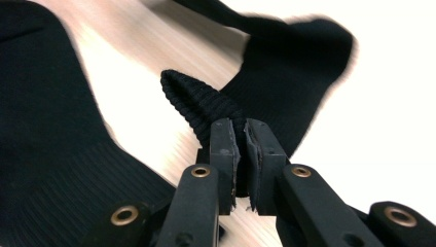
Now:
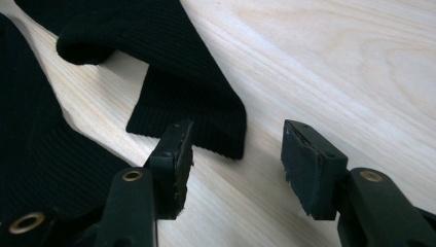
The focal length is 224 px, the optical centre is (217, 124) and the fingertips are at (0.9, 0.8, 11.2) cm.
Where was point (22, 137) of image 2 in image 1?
[50, 142]
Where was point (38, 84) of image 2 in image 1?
[79, 91]
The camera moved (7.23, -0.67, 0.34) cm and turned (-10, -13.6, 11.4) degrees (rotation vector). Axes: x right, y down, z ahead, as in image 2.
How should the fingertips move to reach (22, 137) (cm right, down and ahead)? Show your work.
Match in image 1: (50, 142)
Lens distortion: small
With the camera's turn undone = (50, 142) rotated by (10, 13.6, -11.4) degrees = (124, 127)
Disparity in x = 124 − 22 = 102 px
Pixels from centre = 124 − 217 = -93 px
Depth = (focal length × move right − pixels from centre × move ahead) / disparity = (224 × 7.23 − (-93) × 0.34) / 102 = (1619.52 − (-31.62)) / 102 = 1651.14 / 102 = 16.2 cm
Right of the camera ≈ -14.3 cm
Down from the camera ≈ 1.0 cm
Offset = (right, down, depth) − fingertips = (-14.3, 1.0, 16.2) − (0.9, 0.8, 11.2) = (-15.2, 0.2, 5.0) cm
Would closing now pinch that exact spot? no
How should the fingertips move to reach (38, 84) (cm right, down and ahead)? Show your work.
Match in image 1: (79, 91)
Lens distortion: small
With the camera's turn undone = (79, 91) rotated by (10, 13.6, -11.4) degrees = (134, 77)
Disparity in x = 134 − 38 = 96 px
Pixels from centre = 134 − 217 = -83 px
Depth = (focal length × move right − pixels from centre × move ahead) / disparity = (224 × 7.23 − (-83) × 0.34) / 96 = (1619.52 − (-28.22)) / 96 = 1647.74 / 96 = 17.2 cm
Right of the camera ≈ -13.9 cm
Down from the camera ≈ -3.0 cm
Offset = (right, down, depth) − fingertips = (-13.9, -3.0, 17.2) − (0.9, 0.8, 11.2) = (-14.8, -3.8, 6.0) cm
Would closing now pinch that exact spot? no
